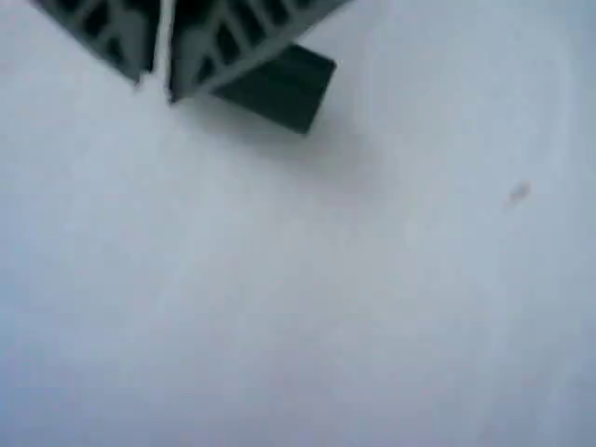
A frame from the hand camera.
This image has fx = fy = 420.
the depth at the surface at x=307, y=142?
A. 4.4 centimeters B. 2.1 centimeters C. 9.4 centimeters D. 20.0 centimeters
D
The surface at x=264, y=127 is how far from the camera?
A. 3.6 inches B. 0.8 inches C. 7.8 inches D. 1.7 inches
C
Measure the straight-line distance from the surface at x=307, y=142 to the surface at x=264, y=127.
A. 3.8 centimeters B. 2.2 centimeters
B
